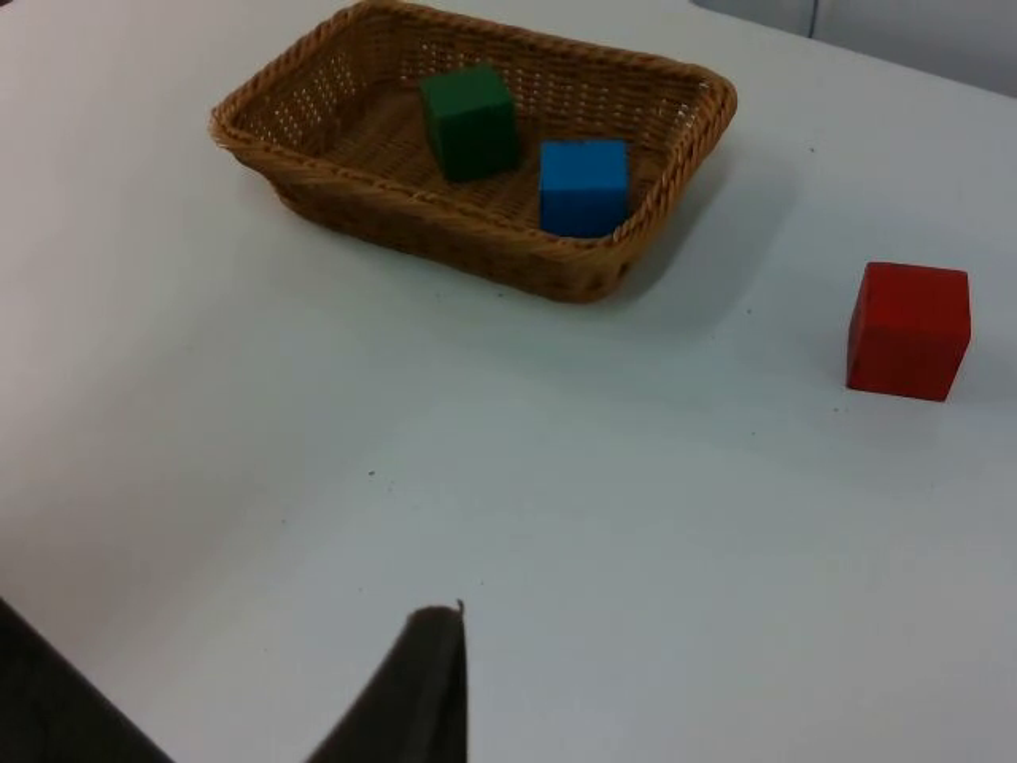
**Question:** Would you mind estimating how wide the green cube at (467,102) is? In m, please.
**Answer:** around 0.057 m

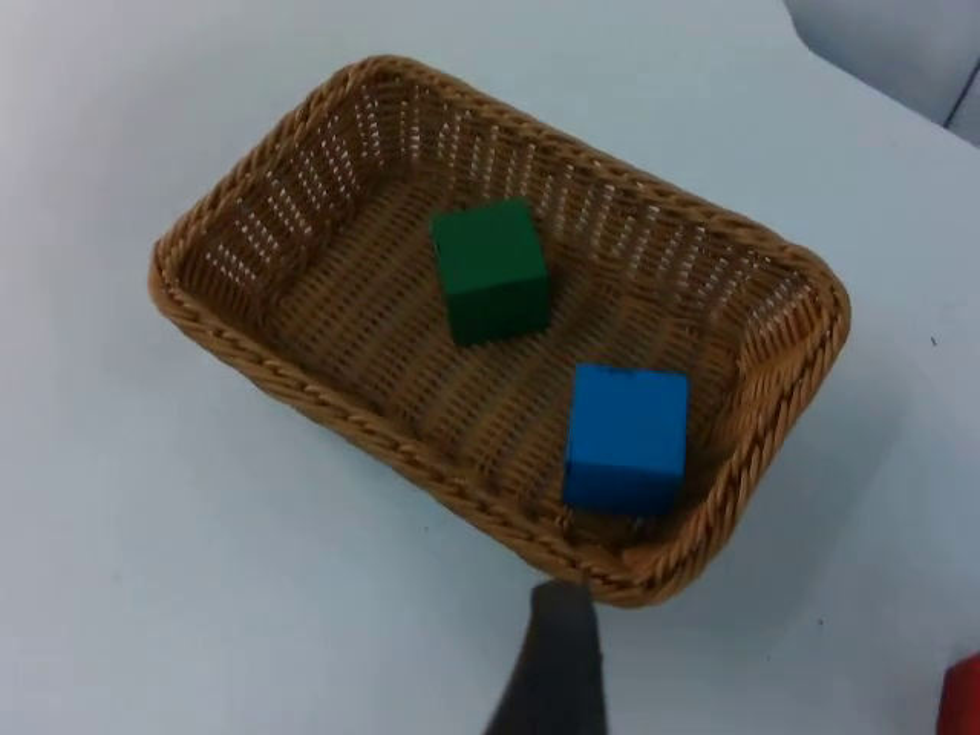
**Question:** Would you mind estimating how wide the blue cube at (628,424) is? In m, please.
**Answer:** around 0.049 m

